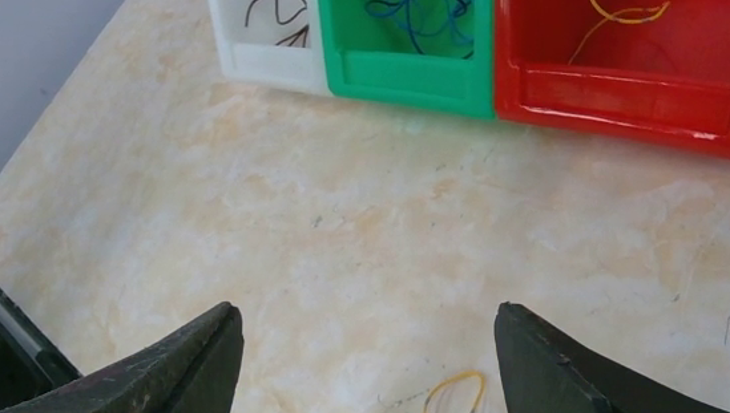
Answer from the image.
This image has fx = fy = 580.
Which of these two is further from the camera: the surface at (160, 222), the surface at (568, 315)?
The surface at (160, 222).
Give the depth of the surface at (475, 396) relative to the camera. No need to be exact.
Approx. 10 inches.
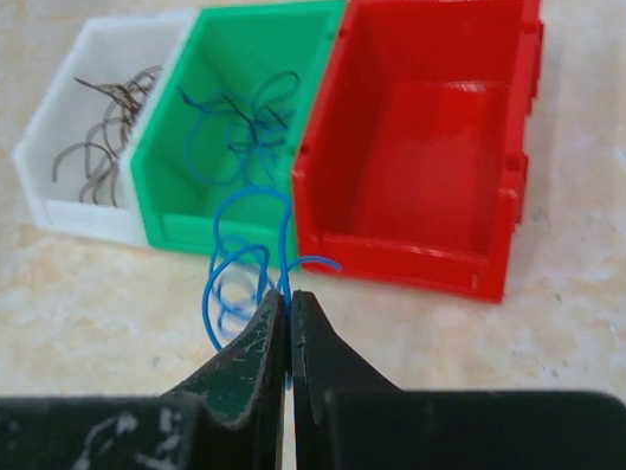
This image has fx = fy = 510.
Which of these two is further from the camera: the surface at (282, 110), the surface at (398, 382)?
The surface at (282, 110).
Give the depth of the surface at (546, 109) relative to the camera. No need to be exact.
Approx. 14 inches.
